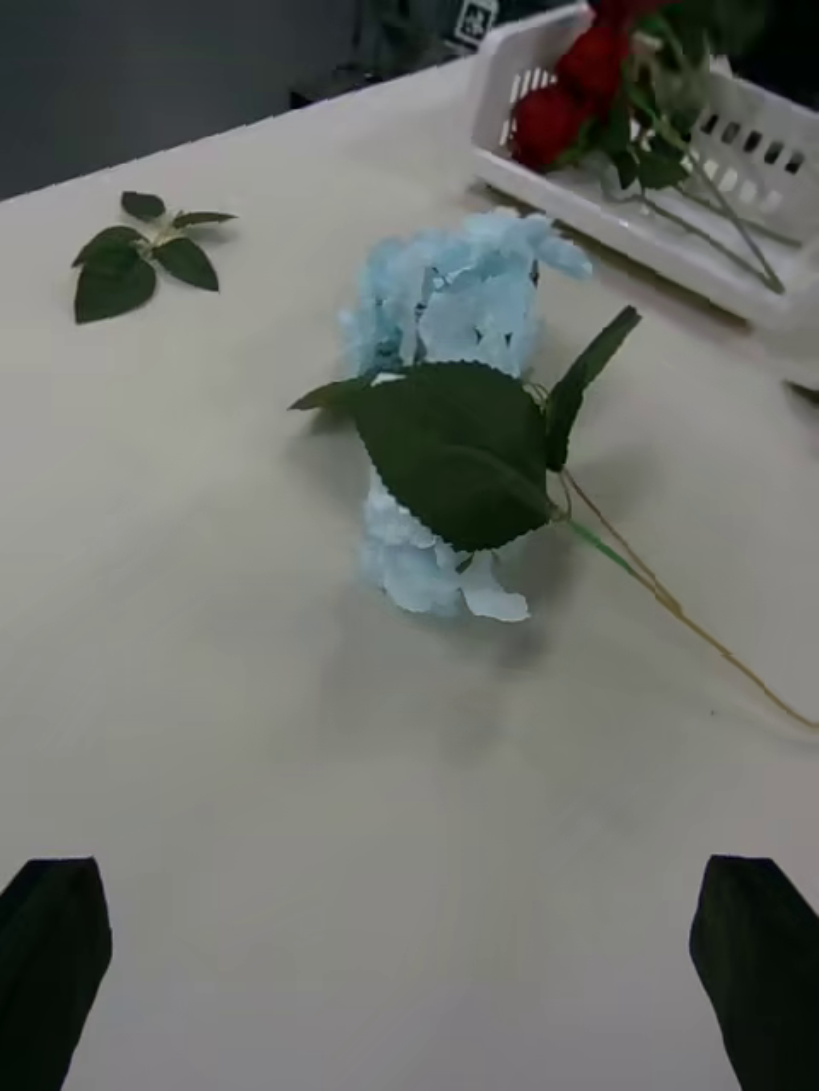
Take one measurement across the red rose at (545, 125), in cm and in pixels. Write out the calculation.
True size ~ 6.3 cm
Edges: (521, 101), (567, 147)
Size in pixels = sqrt((567 - 521)**2 + (147 - 101)**2) = 65 px
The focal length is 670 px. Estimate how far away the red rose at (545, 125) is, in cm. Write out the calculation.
Depth = focal length * true size / size in pixels = 670 * 6.3 / 65 = 64.9 cm
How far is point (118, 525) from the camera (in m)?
0.337
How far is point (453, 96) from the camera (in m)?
0.787
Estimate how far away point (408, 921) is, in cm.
26.0
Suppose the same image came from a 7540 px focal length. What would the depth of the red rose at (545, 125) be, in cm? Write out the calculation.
Depth = focal length * true size / size in pixels = 7540 * 6.3 / 65 = 730.8 cm
